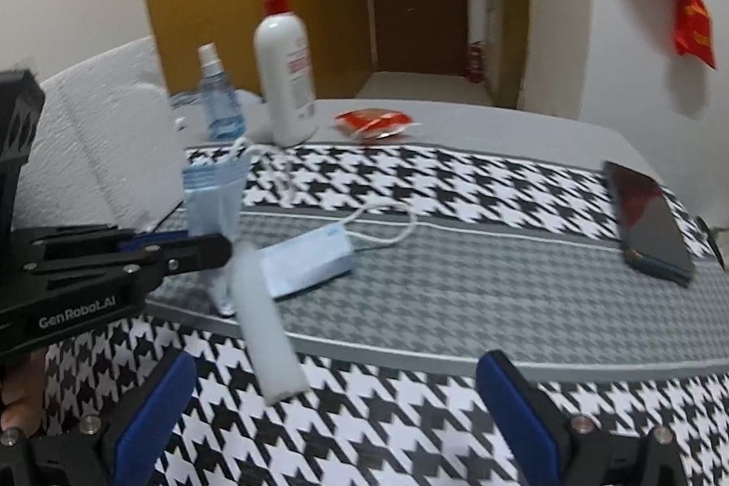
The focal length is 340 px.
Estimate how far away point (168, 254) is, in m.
0.151
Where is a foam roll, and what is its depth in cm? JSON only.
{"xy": [277, 368], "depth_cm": 15.7}
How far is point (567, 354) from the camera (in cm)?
14.9
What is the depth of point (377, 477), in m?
0.122
